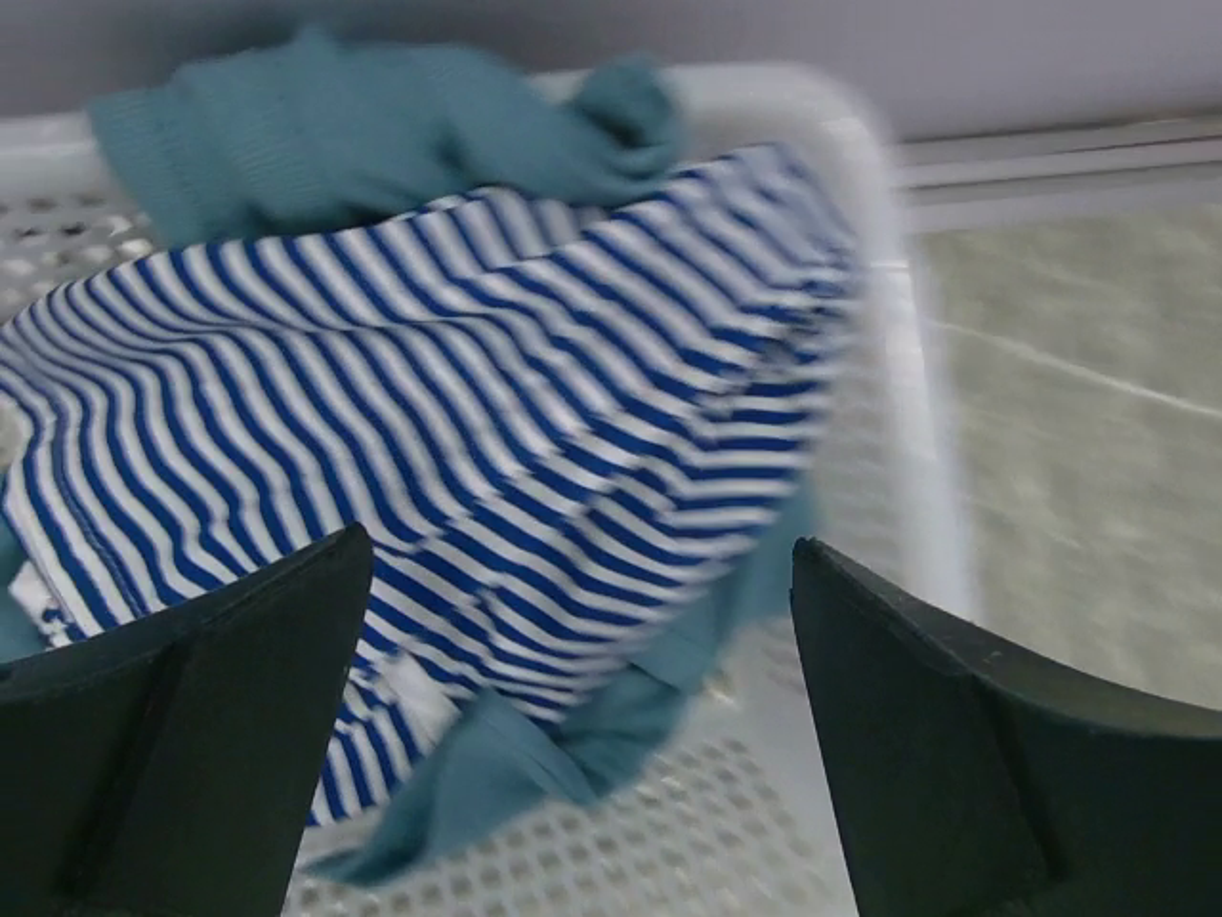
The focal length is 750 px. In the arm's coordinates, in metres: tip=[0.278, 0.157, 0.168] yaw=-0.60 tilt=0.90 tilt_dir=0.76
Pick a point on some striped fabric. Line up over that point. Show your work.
Striped fabric: pixel (562, 405)
Going straight down, the gripper lands at: (527, 521)
Gap right in the image: about 0.007 m
Gap up in the image: about 0.033 m
Image right, in the arm's axes = (cos(yaw), sin(yaw)) = (cos(-0.60), sin(-0.60)) = (0.825, -0.565)
Image up, in the arm's axes = (-sin(yaw), cos(yaw)) = (0.565, 0.825)
Move = gap right * image right + gap up * image up = 0.007 * (0.825, -0.565) + 0.033 * (0.565, 0.825) = (0.024, 0.023) m
Goal = tip + move = (0.278, 0.157) + (0.024, 0.023) = (0.302, 0.180) m
Distance to move = sqrt(0.024^2 + 0.023^2) = 0.033 m
Lined up before the move (within 0.02 m)? 0.033 >= 0.02, so no
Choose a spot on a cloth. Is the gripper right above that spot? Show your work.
Cloth: pixel (312, 134)
Going straight down, the gripper lands at: (527, 521)
Gap right in the image: about -0.057 m
Gap up in the image: about 0.097 m
Image right, in the arm's axes = (cos(yaw), sin(yaw)) = (cos(-0.60), sin(-0.60)) = (0.825, -0.565)
Image up, in the arm's axes = (-sin(yaw), cos(yaw)) = (0.565, 0.825)
Move = gap right * image right + gap up * image up = -0.057 * (0.825, -0.565) + 0.097 * (0.565, 0.825) = (0.008, 0.112) m
Goal = tip + move = (0.278, 0.157) + (0.008, 0.112) = (0.286, 0.269) m
Distance to move = sqrt(0.008^2 + 0.112^2) = 0.112 m
Lined up (within 0.02 m)? 0.112 >= 0.02, so no
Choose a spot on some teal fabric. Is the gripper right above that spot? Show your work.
Teal fabric: pixel (493, 765)
Going straight down, the gripper lands at: (527, 521)
Gap right in the image: about -0.005 m
Gap up in the image: about -0.086 m
Image right, in the arm's axes = (cos(yaw), sin(yaw)) = (cos(-0.60), sin(-0.60)) = (0.825, -0.565)
Image up, in the arm's axes = (-sin(yaw), cos(yaw)) = (0.565, 0.825)
Move = gap right * image right + gap up * image up = -0.005 * (0.825, -0.565) + (-0.086) * (0.565, 0.825) = (-0.053, -0.068) m
Goal = tip + move = (0.278, 0.157) + (-0.053, -0.068) = (0.225, 0.089) m
Distance to move = sqrt((-0.053)^2 + (-0.068)^2) = 0.086 m
Lined up (within 0.02 m)? 0.086 >= 0.02, so no
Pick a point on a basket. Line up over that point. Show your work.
Basket: pixel (884, 478)
Going straight down, the gripper lands at: (527, 521)
Gap right in the image: about 0.109 m
Gap up in the image: about 0.013 m
Image right, in the arm's axes = (cos(yaw), sin(yaw)) = (cos(-0.60), sin(-0.60)) = (0.825, -0.565)
Image up, in the arm's axes = (-sin(yaw), cos(yaw)) = (0.565, 0.825)
Move = gap right * image right + gap up * image up = 0.109 * (0.825, -0.565) + 0.013 * (0.565, 0.825) = (0.097, -0.051) m
Goal = tip + move = (0.278, 0.157) + (0.097, -0.051) = (0.375, 0.106) m
Distance to move = sqrt(0.097^2 + (-0.051)^2) = 0.110 m
Lined up before the move (within 0.02 m)? 0.110 >= 0.02, so no
